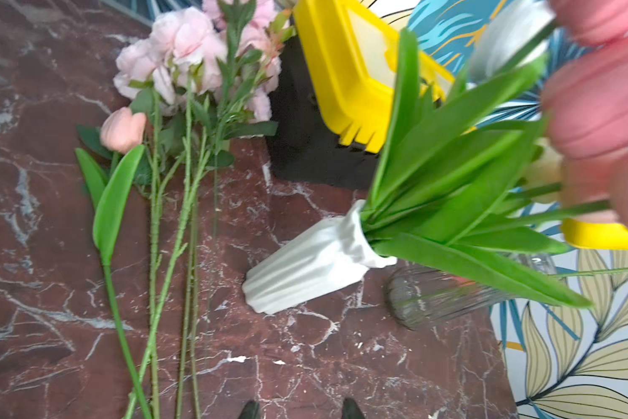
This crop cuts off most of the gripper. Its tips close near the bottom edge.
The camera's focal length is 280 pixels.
Getting the TCP in line with the white tulip near (526, 16) takes 121 mm to the right and 124 mm up.
The white vase near (327, 258) lies roughly 144 mm from the fingertips.
The fingertips would come level with the white tulip near (526, 16) after a forward move of 125 mm.
